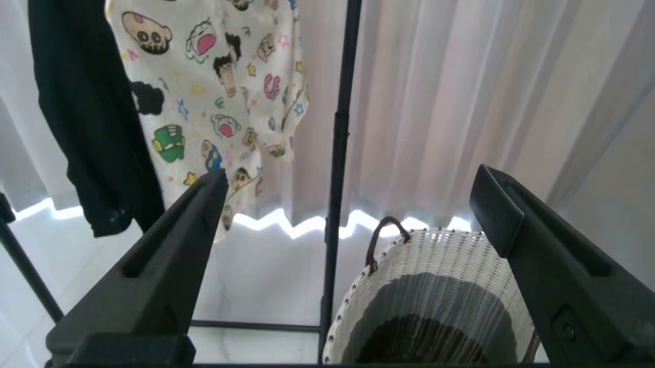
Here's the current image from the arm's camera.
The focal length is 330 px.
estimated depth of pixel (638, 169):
39.6 inches.
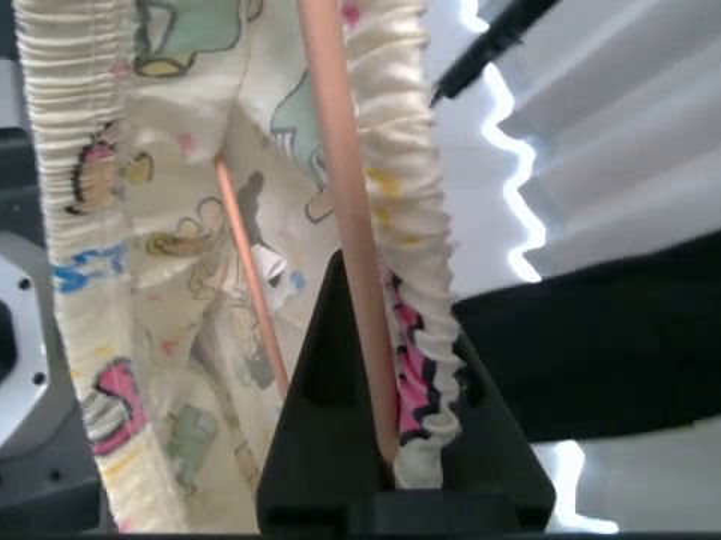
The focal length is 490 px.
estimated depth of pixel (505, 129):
54.5 inches.
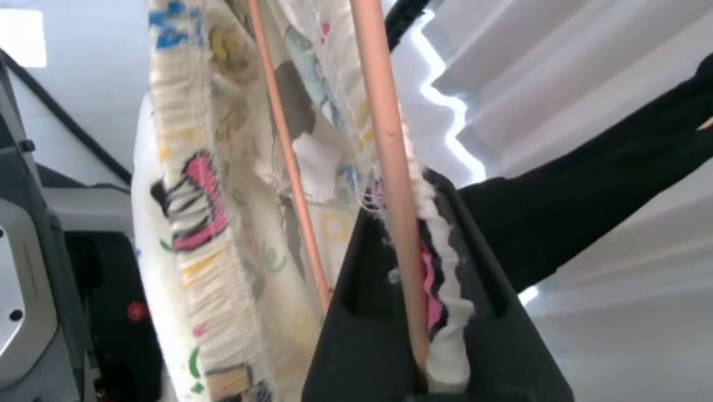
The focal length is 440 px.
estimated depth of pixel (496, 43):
50.5 inches.
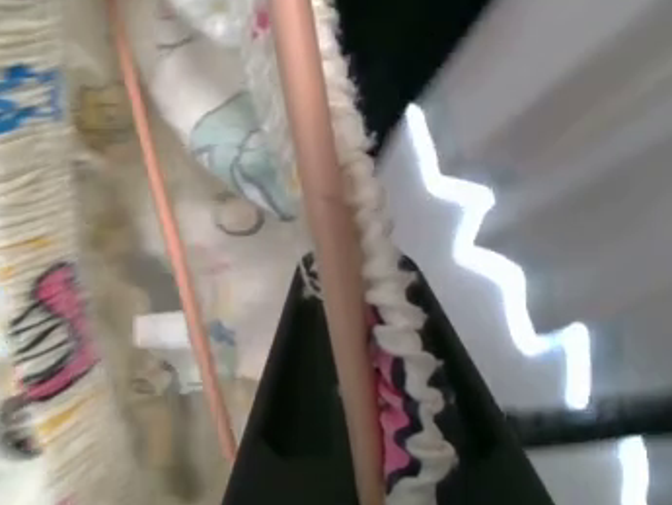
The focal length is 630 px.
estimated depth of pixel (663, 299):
47.3 inches.
